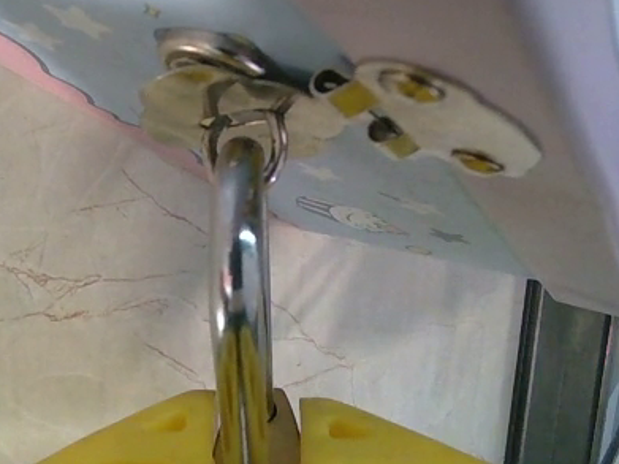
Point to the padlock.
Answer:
(241,274)

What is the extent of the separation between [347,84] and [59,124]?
5.5 cm

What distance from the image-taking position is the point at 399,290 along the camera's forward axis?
204 millimetres

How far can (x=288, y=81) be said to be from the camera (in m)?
0.059

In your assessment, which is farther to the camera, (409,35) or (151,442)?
(151,442)

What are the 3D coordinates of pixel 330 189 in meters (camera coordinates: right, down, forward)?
(0.003, -0.007, 0.098)

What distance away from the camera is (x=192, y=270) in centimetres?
12.2

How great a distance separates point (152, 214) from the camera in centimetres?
11.1

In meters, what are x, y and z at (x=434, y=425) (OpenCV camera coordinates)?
(0.049, 0.076, 0.253)

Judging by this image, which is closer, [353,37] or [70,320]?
[353,37]

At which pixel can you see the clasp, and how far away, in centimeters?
(235, 76), 5.7 centimeters

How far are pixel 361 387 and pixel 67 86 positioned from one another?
138mm

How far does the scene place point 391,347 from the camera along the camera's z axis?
207 millimetres

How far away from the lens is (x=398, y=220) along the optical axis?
105 millimetres

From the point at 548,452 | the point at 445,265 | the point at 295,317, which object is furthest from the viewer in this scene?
the point at 548,452

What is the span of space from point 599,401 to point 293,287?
23.9 centimetres

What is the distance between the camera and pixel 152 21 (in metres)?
0.055

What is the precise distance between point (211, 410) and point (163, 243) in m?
0.040

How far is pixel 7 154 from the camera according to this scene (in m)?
0.085
